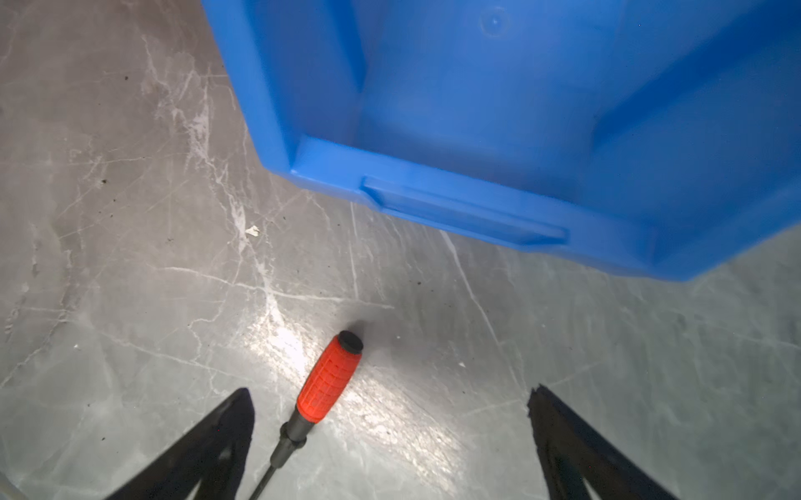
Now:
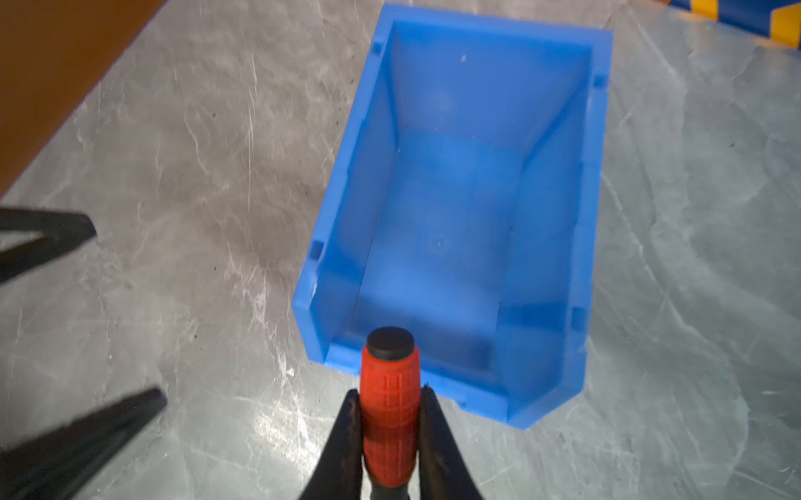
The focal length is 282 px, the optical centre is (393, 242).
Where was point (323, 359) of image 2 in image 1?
[290, 163]
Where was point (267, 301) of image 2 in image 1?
[211, 126]
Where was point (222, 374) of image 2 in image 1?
[149, 236]
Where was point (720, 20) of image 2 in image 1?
out of view
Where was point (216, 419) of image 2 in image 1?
[144, 299]
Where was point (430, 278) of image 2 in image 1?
[476, 81]
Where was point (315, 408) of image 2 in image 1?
[292, 281]
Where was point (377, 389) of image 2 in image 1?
moved
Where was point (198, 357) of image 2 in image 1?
[111, 212]
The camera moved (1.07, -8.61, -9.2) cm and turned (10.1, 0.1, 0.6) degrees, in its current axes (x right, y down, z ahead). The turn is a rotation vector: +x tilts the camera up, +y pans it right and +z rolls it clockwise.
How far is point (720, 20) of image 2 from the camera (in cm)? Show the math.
Match in image 1: out of view, so can't triangulate
Depth by eye ≈ 29.7 cm
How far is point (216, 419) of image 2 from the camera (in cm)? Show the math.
Match in image 1: (144, 299)
Lens distortion: small, but non-square pixels can throw off triangulation
Depth by eye ≈ 24.9 cm
